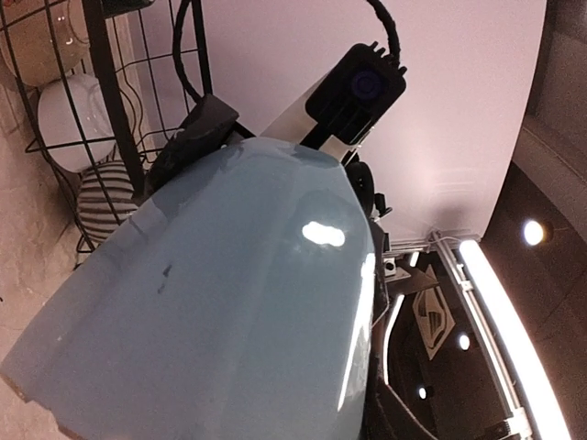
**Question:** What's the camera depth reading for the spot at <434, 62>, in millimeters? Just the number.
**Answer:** 616

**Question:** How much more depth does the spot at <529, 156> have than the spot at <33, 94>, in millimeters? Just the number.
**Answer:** 1953

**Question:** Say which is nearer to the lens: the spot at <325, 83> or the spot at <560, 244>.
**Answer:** spot at <325, 83>

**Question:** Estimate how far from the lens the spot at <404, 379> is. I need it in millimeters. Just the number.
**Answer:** 4476

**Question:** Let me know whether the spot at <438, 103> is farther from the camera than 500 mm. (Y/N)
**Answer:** Y

